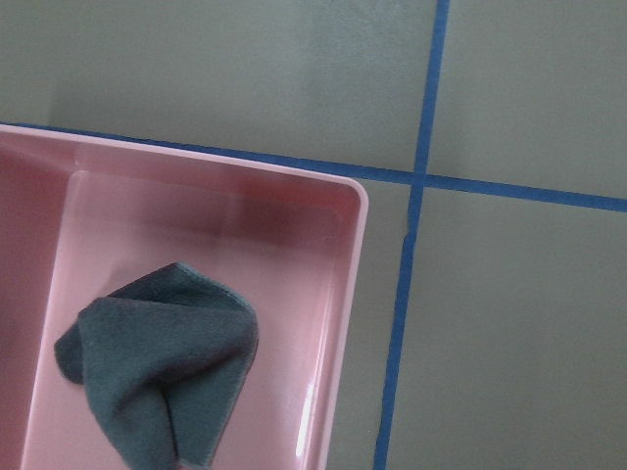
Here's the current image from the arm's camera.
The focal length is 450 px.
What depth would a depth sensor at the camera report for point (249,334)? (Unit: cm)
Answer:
The z-distance from the camera to point (249,334) is 35cm.
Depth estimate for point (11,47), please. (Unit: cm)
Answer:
Point (11,47) is at a depth of 37cm.
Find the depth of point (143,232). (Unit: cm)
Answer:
The camera is separated from point (143,232) by 37cm.
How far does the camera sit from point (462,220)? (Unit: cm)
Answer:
The distance from the camera to point (462,220) is 36cm.
